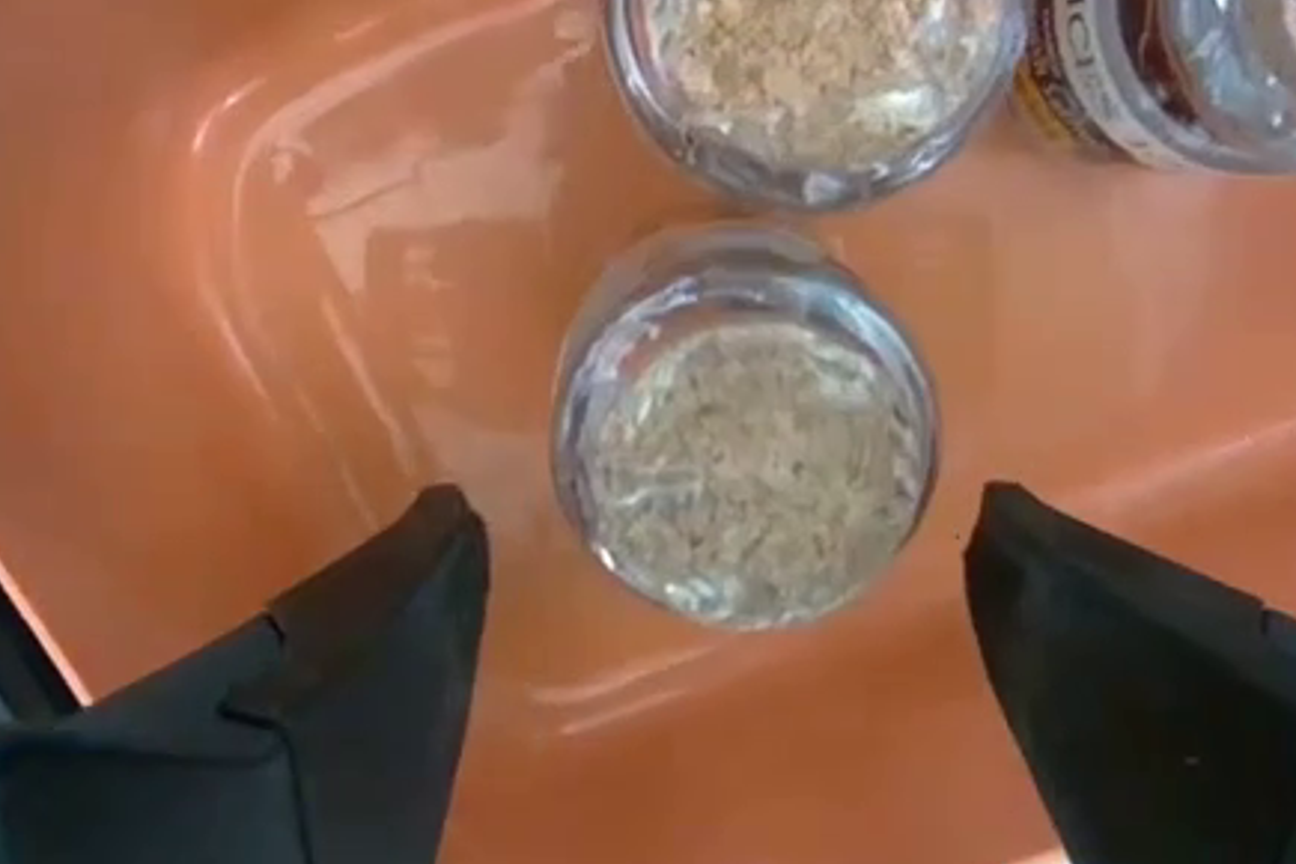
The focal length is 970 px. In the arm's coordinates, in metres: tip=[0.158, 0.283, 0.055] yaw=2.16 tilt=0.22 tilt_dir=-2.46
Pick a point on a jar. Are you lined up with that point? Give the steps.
Jar: at (746, 430)
Going straight down, the gripper lands at: (723, 538)
Error right in the image ≈ 0.001 m
Error up in the image ≈ 0.015 m
Image right, in the arm's axes = (cos(yaw), sin(yaw)) = (cos(2.16), sin(2.16)) = (-0.556, 0.831)
Image up, in the arm's axes = (-sin(yaw), cos(yaw)) = (-0.831, -0.556)
Move = error right × image right + error up × image up = 0.001 × (-0.556, 0.831) + 0.015 × (-0.831, -0.556) = (-0.013, -0.008) m
New position = tip + move = (0.158, 0.283) + (-0.013, -0.008) = (0.145, 0.275) m
Length of the move = √((-0.013)² + (-0.008)²) = 0.015 m
Lined up (within 0.02 m)? 0.015 < 0.02, so yes
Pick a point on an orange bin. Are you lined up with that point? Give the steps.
Orange bin: at (34, 183)
Going straight down, the gripper lands at: (723, 538)
Error right in the image ≈ -0.082 m
Error up in the image ≈ 0.041 m
Image right, in the arm's axes = (cos(yaw), sin(yaw)) = (cos(2.16), sin(2.16)) = (-0.556, 0.831)
Image up, in the arm's axes = (-sin(yaw), cos(yaw)) = (-0.831, -0.556)
Move = error right × image right + error up × image up = -0.082 × (-0.556, 0.831) + 0.041 × (-0.831, -0.556) = (0.012, -0.091) m
New position = tip + move = (0.158, 0.283) + (0.012, -0.091) = (0.170, 0.192) m
Length of the move = √(0.012² + (-0.091)²) = 0.092 m
Lined up (within 0.02 m)? 0.092 ≥ 0.02, so no
